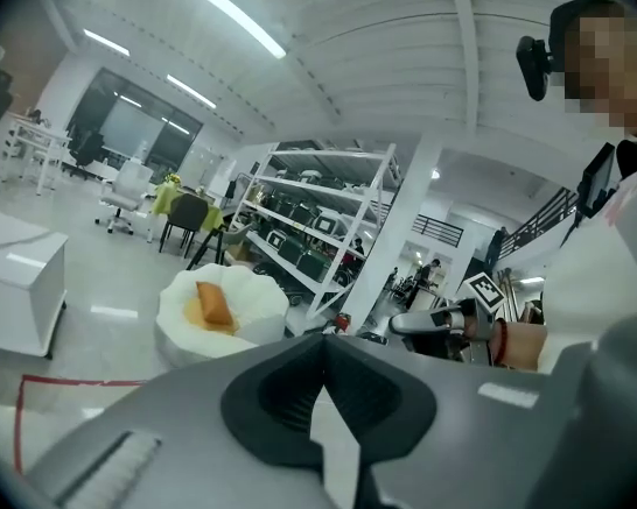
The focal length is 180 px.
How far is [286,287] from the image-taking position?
1856 millimetres

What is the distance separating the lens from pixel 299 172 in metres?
2.164

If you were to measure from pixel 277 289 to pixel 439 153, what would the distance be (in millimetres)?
2121

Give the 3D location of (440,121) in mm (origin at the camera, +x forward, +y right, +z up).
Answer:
(1534, 1448, 1586)

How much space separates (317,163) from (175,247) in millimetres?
2285

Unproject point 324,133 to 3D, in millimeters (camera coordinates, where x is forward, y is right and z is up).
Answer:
(2701, 106, 2113)

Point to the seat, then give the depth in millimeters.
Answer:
(253,315), 1106 millimeters

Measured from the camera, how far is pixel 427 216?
6.613 metres

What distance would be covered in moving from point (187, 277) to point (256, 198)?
5.091 ft

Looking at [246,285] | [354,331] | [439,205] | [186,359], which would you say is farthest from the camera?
[439,205]

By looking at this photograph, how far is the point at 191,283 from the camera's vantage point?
3.552ft

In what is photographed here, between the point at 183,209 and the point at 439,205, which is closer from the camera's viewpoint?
the point at 183,209

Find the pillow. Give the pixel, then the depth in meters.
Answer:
(214, 304), 0.968 meters

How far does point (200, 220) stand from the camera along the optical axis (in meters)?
1.857

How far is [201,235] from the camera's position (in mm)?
1739

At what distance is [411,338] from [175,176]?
267.1 cm

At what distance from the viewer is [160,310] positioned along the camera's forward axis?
81.4 centimetres

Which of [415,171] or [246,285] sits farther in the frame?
[415,171]

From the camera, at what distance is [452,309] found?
0.713ft
